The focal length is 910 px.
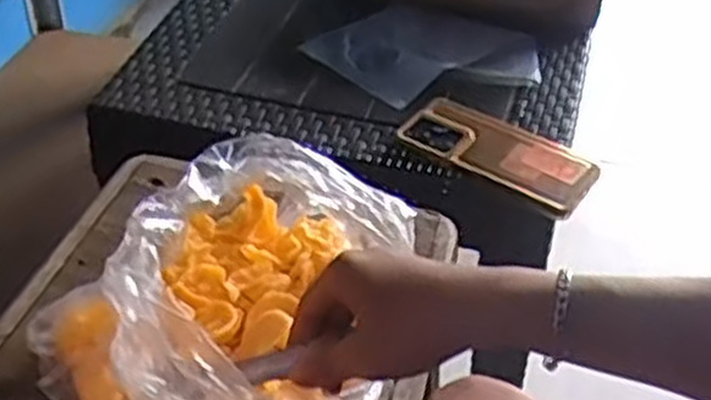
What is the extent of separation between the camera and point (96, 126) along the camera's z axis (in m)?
0.839

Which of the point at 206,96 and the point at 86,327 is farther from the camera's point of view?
the point at 206,96

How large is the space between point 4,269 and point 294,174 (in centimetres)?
67.4

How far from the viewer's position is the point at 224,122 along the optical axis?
0.813m

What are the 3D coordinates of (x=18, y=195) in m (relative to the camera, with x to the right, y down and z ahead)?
(-0.415, -0.006, 1.152)

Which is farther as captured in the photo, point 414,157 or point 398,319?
point 414,157

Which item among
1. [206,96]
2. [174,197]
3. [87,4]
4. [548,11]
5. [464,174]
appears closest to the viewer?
[174,197]

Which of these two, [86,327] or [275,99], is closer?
[86,327]

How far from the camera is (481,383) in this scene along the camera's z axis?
56.4cm

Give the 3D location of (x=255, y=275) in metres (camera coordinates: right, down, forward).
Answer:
(-0.069, 0.052, 0.630)

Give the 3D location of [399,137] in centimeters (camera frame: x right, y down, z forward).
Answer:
(3.9, -5.5, 79.5)

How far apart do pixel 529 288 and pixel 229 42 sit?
1.897ft

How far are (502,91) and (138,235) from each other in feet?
1.434

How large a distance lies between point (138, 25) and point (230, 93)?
97.9 centimetres

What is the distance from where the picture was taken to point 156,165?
2.507ft

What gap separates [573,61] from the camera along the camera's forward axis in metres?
0.926

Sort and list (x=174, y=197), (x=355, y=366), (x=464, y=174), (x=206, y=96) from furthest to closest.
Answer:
(x=206, y=96), (x=464, y=174), (x=174, y=197), (x=355, y=366)

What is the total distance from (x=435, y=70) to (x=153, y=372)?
0.460 meters

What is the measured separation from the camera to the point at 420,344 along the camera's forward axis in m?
0.456

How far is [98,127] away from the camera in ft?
2.752

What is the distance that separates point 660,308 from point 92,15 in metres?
1.444

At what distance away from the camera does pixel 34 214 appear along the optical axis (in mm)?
1162

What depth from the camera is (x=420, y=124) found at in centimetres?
80.9
